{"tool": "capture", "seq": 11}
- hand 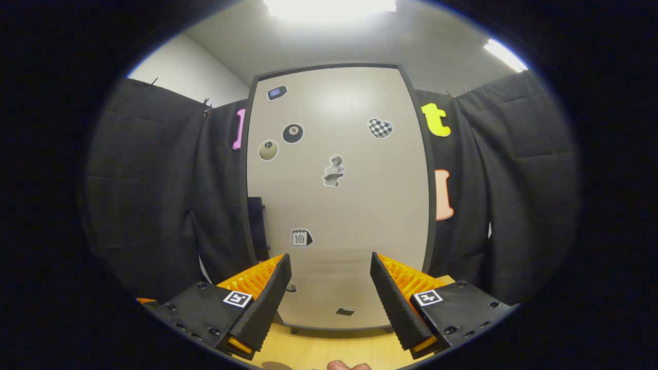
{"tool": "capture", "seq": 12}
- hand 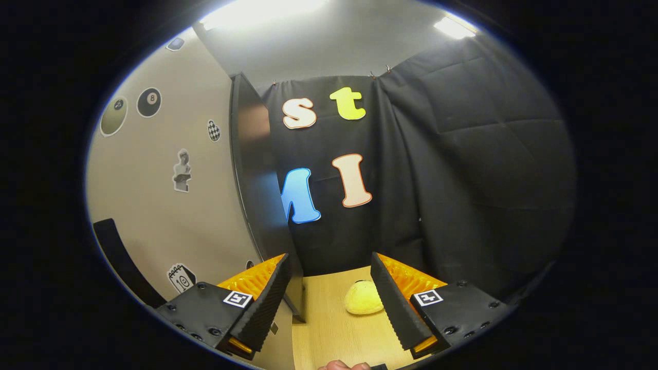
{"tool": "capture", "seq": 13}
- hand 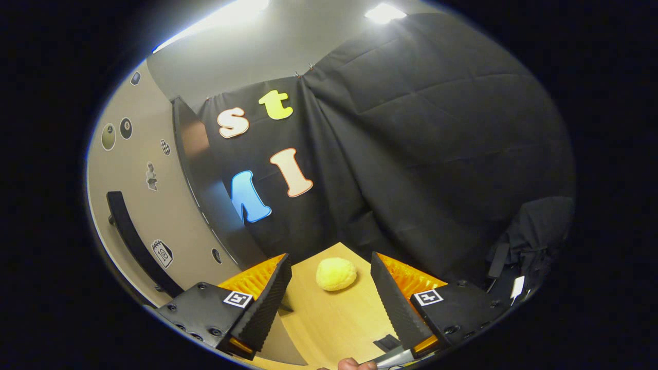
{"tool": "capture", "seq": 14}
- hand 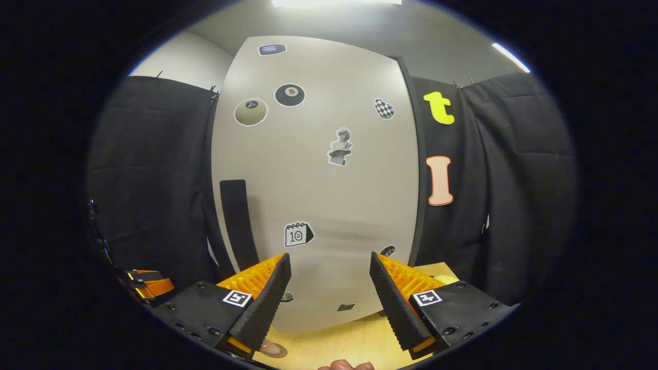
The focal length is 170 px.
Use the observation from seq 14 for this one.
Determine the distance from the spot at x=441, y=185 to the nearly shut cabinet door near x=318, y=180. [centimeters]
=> 80.2 cm
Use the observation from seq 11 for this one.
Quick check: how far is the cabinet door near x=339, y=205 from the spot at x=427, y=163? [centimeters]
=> 19.8 cm
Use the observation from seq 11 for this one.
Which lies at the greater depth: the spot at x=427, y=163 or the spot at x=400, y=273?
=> the spot at x=427, y=163
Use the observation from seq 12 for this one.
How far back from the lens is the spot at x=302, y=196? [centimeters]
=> 81.0 cm
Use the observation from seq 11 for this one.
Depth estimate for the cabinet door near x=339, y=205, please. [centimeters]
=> 29.3 cm
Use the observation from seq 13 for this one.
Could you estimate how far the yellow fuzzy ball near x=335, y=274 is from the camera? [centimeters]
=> 51.1 cm
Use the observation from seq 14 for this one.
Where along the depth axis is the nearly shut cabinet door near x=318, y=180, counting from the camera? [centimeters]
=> 25.3 cm
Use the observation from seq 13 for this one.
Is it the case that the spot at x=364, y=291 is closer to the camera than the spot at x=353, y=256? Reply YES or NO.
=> YES
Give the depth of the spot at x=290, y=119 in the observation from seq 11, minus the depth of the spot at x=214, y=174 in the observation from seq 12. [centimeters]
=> 7.3 cm
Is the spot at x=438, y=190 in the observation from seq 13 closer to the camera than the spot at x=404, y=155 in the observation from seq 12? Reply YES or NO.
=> YES
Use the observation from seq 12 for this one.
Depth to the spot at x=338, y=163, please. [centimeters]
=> 86.1 cm
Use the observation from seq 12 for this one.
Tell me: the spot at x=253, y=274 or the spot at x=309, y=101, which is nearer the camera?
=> the spot at x=253, y=274
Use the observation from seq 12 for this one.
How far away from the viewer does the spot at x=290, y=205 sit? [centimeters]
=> 79.8 cm
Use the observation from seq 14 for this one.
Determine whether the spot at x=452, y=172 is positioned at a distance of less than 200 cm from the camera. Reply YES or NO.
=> YES
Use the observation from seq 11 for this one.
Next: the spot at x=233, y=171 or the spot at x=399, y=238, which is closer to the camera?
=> the spot at x=399, y=238
